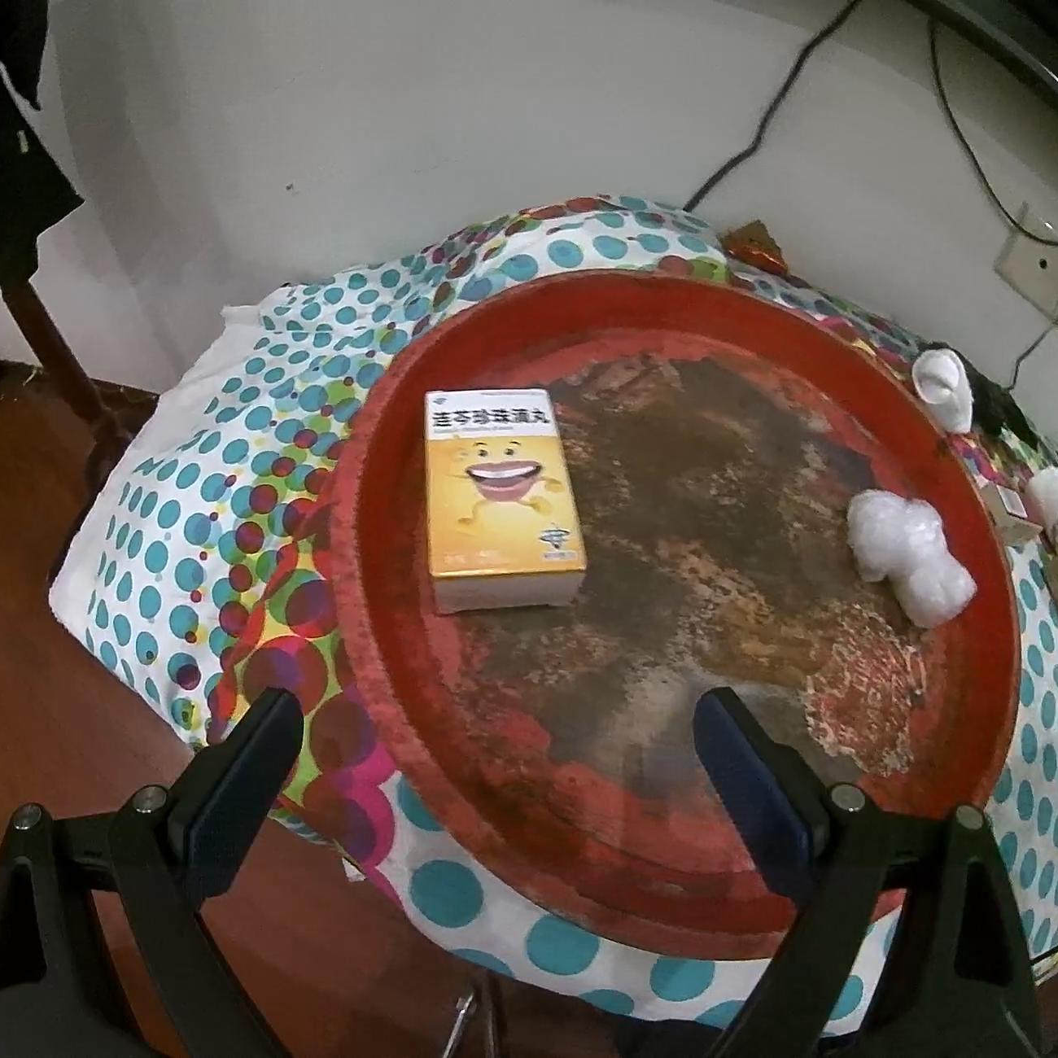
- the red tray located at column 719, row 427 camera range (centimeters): 23.7
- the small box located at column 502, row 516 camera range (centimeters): 17.0
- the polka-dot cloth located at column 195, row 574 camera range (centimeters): 31.7
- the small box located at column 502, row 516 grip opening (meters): 0.051
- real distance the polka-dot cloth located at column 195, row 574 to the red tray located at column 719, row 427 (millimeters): 354
